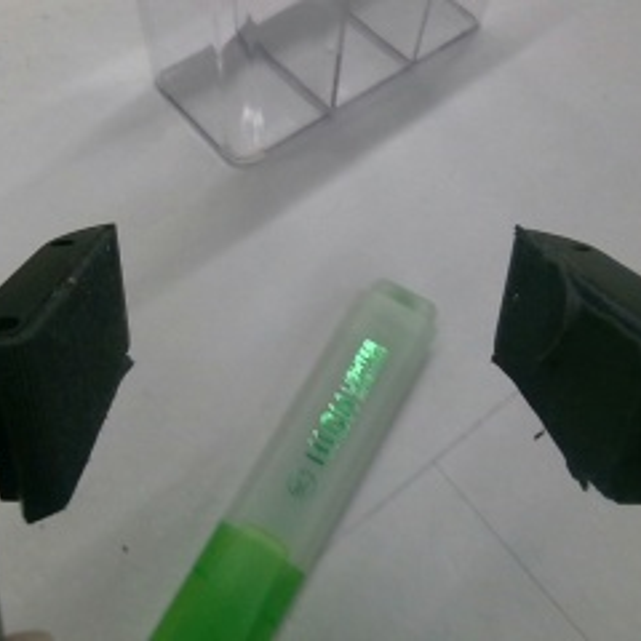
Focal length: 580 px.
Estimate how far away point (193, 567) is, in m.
0.136
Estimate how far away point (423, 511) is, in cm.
15.2
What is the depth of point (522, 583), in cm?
14.4
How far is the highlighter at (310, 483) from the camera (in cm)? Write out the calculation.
Actual size ≈ 2.6 cm
Opposite edges: (263, 454), (349, 507)
Size in the image = √((349 − 263)² + (507 − 454)²) = 101 px
Depth = focal length × actual size ÷ size in the image = 580 × 2.6 ÷ 101 = 14.9 cm
